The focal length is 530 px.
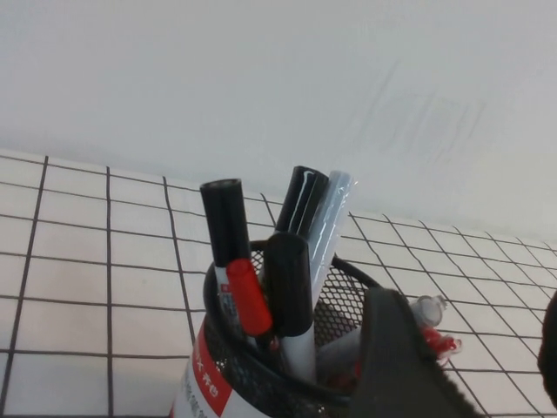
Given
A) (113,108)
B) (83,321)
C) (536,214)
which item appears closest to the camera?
(83,321)

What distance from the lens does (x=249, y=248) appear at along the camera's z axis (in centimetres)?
20.6

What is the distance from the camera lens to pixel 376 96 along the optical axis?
0.494 metres

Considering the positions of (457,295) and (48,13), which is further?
(457,295)

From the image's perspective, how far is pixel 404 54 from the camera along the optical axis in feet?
1.563

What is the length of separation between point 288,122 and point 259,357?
33.4 cm

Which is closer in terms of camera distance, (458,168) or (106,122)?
(106,122)

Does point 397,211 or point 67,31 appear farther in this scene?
point 397,211

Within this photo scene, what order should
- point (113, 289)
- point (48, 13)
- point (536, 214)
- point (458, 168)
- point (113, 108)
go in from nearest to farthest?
point (113, 289), point (48, 13), point (113, 108), point (458, 168), point (536, 214)

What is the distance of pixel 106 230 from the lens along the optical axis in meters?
0.387

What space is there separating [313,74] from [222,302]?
313mm

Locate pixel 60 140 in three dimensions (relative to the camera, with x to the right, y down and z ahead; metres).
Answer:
(-0.177, -0.063, 0.443)

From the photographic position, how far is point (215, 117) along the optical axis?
465 mm

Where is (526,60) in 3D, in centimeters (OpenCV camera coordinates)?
(24.5, -15.1, 51.4)

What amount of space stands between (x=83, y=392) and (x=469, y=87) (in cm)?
43.5

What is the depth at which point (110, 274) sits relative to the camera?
1.137ft

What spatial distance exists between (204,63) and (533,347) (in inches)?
14.04

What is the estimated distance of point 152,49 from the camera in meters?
0.419

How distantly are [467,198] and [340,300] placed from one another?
398mm

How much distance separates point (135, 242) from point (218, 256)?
0.201 metres

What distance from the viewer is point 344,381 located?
0.647 feet

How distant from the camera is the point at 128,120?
448mm

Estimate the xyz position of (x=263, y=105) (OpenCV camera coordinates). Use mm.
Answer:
(-9, -99, 470)
